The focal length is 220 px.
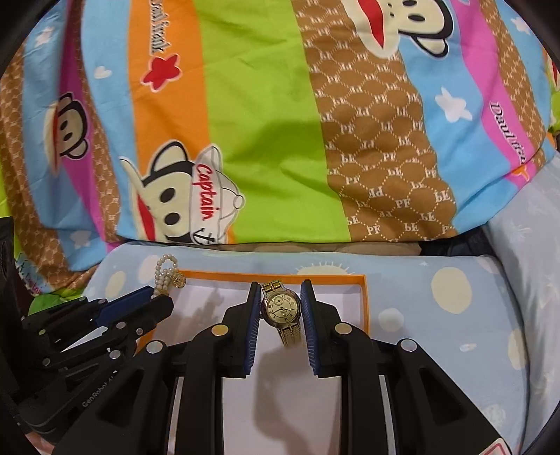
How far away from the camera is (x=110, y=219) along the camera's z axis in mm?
340

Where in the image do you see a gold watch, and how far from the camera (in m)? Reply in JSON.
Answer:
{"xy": [282, 308], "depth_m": 0.111}

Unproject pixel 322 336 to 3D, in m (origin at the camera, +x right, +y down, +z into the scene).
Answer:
(0.016, 0.039, 0.077)

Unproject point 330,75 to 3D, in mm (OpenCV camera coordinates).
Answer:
(63, -202, 214)

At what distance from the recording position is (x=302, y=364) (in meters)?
0.158

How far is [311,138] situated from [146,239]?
0.315m

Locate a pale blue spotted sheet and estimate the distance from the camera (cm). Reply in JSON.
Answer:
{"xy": [438, 315], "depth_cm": 15.2}

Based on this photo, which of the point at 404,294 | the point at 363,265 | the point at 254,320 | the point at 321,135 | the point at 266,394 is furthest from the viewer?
the point at 321,135

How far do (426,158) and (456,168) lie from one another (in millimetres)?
42

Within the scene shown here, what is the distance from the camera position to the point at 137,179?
272 mm

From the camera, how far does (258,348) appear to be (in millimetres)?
175

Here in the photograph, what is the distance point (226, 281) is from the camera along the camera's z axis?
0.213 m

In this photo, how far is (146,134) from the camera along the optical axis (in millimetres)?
260

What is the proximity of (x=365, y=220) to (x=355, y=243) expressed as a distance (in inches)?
1.24

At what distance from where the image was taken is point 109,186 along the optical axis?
0.349 meters

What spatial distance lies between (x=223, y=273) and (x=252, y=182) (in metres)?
0.134

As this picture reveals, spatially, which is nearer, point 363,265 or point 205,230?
point 363,265

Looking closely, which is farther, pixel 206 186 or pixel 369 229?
pixel 206 186

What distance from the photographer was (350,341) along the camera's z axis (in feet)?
0.228
